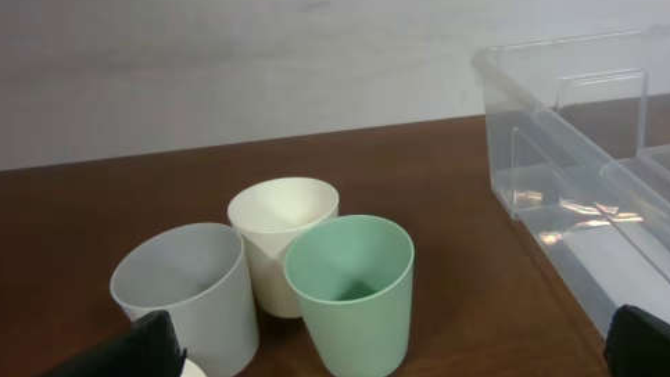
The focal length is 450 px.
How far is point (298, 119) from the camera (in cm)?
62.6
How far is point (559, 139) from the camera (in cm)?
26.3
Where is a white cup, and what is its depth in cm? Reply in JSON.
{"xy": [182, 275], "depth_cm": 30.4}
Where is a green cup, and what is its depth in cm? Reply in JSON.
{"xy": [351, 255], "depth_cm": 30.5}
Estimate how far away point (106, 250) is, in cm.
43.1
